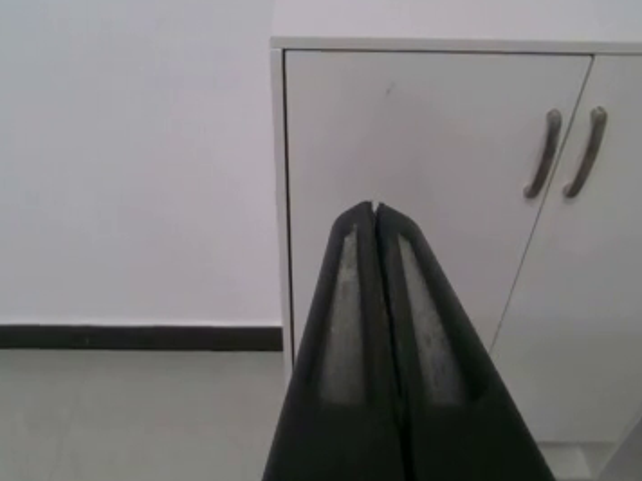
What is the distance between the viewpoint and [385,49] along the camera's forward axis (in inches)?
17.44

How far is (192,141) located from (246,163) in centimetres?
8.1

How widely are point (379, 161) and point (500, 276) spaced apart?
8.38 inches

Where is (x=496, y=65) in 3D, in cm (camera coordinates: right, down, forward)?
(13.6, -13.5, 45.8)

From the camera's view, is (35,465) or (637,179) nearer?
(637,179)

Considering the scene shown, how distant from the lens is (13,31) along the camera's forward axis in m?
0.720

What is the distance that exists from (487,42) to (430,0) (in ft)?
0.254

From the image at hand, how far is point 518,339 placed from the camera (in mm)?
709

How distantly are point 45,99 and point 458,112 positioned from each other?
56.6 centimetres

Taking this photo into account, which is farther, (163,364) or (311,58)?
(163,364)

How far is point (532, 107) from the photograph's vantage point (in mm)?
486

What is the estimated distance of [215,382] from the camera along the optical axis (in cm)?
110.0

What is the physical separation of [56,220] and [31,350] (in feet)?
1.157

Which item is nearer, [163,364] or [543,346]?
[543,346]

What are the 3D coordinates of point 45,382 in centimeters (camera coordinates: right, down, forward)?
(-50.9, 26.4, 109.4)

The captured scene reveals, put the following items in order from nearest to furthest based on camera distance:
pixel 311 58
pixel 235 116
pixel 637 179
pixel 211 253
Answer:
1. pixel 311 58
2. pixel 637 179
3. pixel 235 116
4. pixel 211 253

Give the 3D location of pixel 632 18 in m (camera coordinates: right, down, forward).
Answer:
(0.253, -0.181, 0.480)

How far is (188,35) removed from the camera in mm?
725

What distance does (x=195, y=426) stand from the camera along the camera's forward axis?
1.042 meters

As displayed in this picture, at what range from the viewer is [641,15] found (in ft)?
1.598

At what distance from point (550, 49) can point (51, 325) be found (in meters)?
0.989

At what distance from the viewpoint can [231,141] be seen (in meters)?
0.829

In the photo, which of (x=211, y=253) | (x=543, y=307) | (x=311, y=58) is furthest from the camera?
(x=211, y=253)
